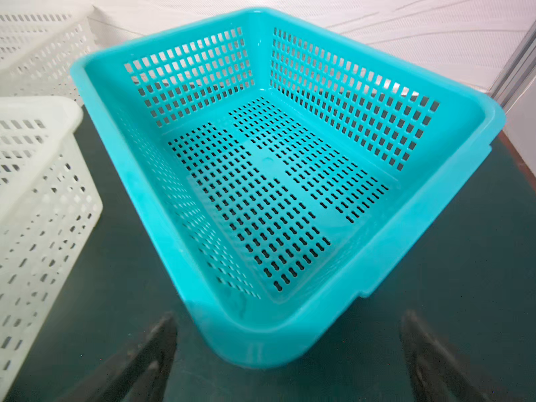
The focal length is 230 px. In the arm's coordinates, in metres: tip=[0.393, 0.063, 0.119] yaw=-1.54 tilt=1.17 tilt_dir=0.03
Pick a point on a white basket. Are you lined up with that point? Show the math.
White basket: pixel (28, 201)
Where the gripper would land if it went straight down: (286, 325)
Offset right in the image: about -0.179 m
Offset up in the image: about 0.073 m
Image right, in the arm's axes = (cos(yaw), sin(yaw)) = (cos(-1.54), sin(-1.54)) = (0.031, -1.000)
Image up, in the arm's axes = (-sin(yaw), cos(yaw)) = (1.000, 0.031)
Move = offset right * image right + offset up * image up = -0.179 * (0.031, -1.000) + 0.073 * (1.000, 0.031) = (0.067, 0.181) m
New position = tip + move = (0.393, 0.063) + (0.067, 0.181) = (0.460, 0.244) m
Distance to move = sqrt(0.067^2 + 0.181^2) = 0.193 m
Lined up (within 0.02 m)? 0.193 >= 0.02, so no
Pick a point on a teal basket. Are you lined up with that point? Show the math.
Teal basket: pixel (291, 148)
Where the gripper would land if it went straight down: (286, 325)
Offset right in the image: about 0.007 m
Offset up in the image: about 0.224 m
Image right, in the arm's axes = (cos(yaw), sin(yaw)) = (cos(-1.54), sin(-1.54)) = (0.031, -1.000)
Image up, in the arm's axes = (-sin(yaw), cos(yaw)) = (1.000, 0.031)
Move = offset right * image right + offset up * image up = 0.007 * (0.031, -1.000) + 0.224 * (1.000, 0.031) = (0.224, 0.000) m
New position = tip + move = (0.393, 0.063) + (0.224, 0.000) = (0.617, 0.063) m
Distance to move = sqrt(0.224^2 + 0.000^2) = 0.224 m
Lined up (within 0.02 m)? 0.224 >= 0.02, so no
